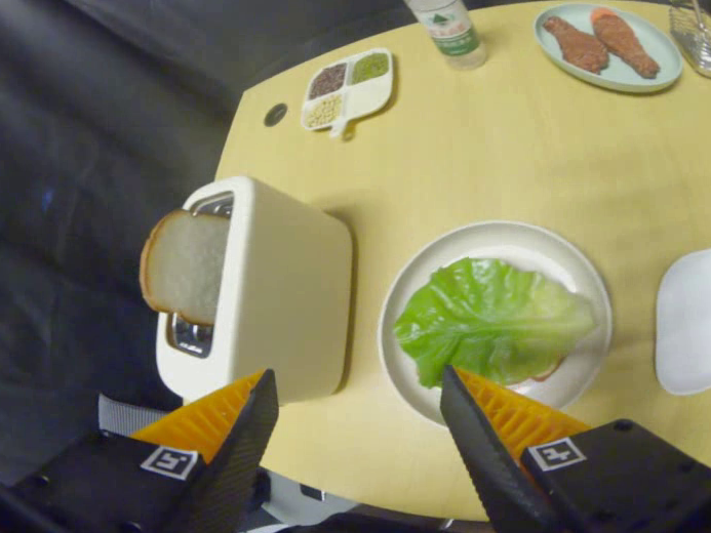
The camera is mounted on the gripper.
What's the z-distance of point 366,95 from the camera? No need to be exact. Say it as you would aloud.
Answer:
forty-two centimetres
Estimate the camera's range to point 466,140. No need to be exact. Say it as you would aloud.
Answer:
thirty-five centimetres
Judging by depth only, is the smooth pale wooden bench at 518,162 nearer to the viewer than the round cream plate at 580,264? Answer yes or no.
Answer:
no
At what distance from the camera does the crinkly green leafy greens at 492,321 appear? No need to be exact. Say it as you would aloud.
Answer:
twenty-seven centimetres
